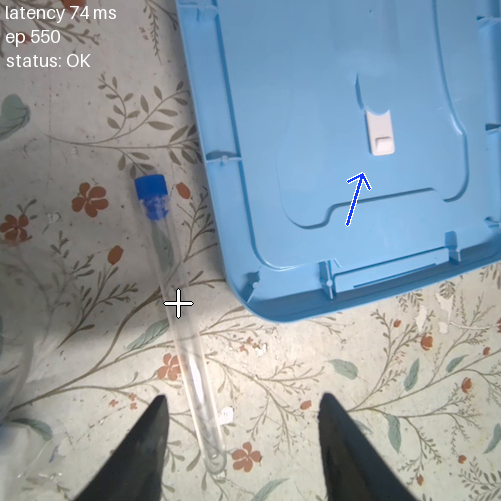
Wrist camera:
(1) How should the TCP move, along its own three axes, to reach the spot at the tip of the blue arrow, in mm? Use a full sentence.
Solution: The three-part move needed to put the fingertips on the spot at the tip of the blue arrow is 81 mm right, 46 mm up and 125 mm forward.
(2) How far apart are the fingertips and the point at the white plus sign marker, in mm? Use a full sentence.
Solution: The straight-line distance between the gripper tips and the point at the white plus sign marker is 79 mm.
